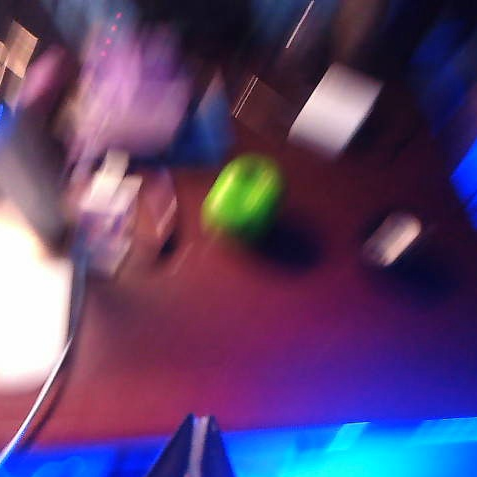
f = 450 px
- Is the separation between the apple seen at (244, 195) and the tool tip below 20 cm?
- No.
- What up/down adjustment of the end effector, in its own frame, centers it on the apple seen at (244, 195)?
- Down 10.9 cm.
